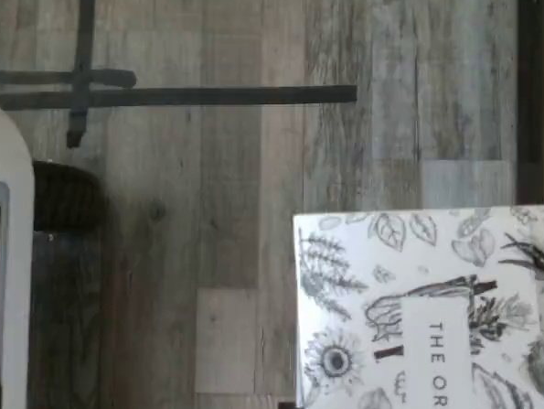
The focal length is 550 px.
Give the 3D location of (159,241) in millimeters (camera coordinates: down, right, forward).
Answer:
(39, -120, 590)

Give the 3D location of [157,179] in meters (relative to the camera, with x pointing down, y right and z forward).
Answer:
(-0.026, -0.123, 0.596)

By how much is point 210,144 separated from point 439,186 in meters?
0.25

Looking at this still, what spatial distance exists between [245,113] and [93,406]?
346mm

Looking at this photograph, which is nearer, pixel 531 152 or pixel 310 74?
pixel 531 152

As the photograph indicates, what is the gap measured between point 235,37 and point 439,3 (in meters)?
0.22

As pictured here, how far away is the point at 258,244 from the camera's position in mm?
584

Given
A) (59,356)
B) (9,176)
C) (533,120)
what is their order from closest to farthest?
1. (9,176)
2. (533,120)
3. (59,356)

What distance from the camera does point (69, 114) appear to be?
23.88 inches

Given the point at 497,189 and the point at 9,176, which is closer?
the point at 9,176

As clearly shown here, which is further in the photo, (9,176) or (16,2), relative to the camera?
(16,2)

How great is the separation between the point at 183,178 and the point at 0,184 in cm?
26.5

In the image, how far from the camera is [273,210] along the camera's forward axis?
586 millimetres

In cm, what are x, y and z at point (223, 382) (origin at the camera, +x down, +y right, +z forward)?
(18.5, -5.0, 57.3)

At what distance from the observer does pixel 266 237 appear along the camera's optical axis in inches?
22.99

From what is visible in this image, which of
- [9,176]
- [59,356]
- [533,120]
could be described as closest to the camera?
[9,176]

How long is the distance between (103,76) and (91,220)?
157mm

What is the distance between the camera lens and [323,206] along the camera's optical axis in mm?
582

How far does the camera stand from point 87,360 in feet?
1.91

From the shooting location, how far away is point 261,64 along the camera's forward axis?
599 millimetres

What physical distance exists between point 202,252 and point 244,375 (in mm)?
135

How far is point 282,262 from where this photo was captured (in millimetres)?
581

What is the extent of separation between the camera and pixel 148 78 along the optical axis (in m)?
0.60
